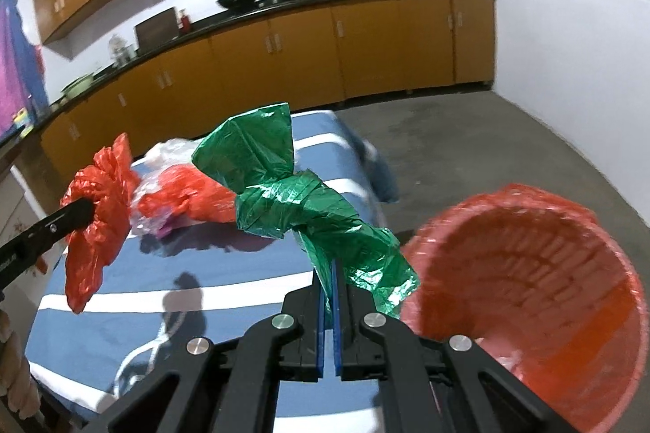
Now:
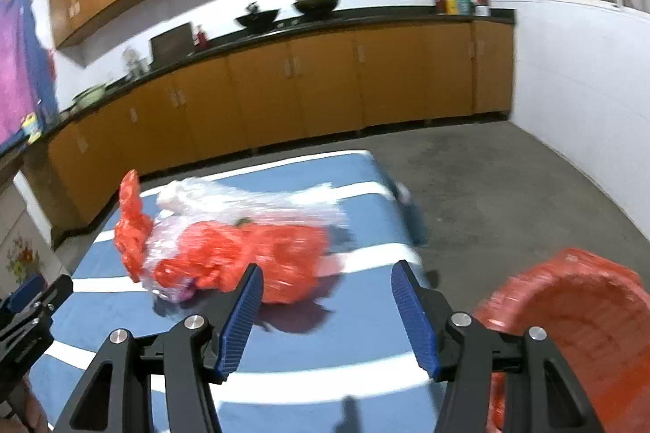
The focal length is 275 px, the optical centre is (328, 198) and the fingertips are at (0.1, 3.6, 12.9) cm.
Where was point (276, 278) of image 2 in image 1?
[231, 198]
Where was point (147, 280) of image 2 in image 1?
[134, 218]
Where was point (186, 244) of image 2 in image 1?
[163, 179]
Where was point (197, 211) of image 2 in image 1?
[176, 161]
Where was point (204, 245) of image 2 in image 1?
[178, 179]
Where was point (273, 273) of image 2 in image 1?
[229, 194]
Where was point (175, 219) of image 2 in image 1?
[158, 168]
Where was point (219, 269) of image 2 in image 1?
[189, 198]
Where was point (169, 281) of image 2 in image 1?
[149, 211]
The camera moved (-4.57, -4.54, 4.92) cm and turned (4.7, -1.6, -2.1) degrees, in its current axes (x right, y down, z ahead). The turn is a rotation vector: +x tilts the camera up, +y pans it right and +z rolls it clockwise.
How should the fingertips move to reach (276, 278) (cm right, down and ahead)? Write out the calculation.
Match in image 1: (231, 198)
Lens distortion: small
With the camera's turn undone = (231, 198) rotated by (-4.7, 1.6, 2.1) degrees = (239, 217)
Parallax in y = 217 - 278 = -61 px
Pixels from centre = 217 - 198 = 19 px
Depth = (focal length * move down - pixels from centre * move ahead) / parallax = (275 * (-4.54) - 19 * 4.92) / (-61) = (-1248.5 - 93.48) / (-61) = -1341.98 / (-61) = 22.0 cm
Right of the camera ~ -4.4 cm
Down from the camera ~ 6.6 cm
Offset = (right, down, depth) - fingertips = (-4.4, 6.6, 22.0) - (0.1, 3.6, 12.9) = (-4.5, 3.0, 9.1) cm
Is that point where the fingertips would close? no
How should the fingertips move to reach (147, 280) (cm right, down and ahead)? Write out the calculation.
Match in image 1: (134, 218)
Lens distortion: too large to triangulate
Depth by eye ~ 22.2 cm
Right of the camera ~ -18.2 cm
Down from the camera ~ 8.2 cm
Offset = (right, down, depth) - fingertips = (-18.2, 8.2, 22.2) - (0.1, 3.6, 12.9) = (-18.3, 4.6, 9.3) cm
Is that point where the fingertips would close? no
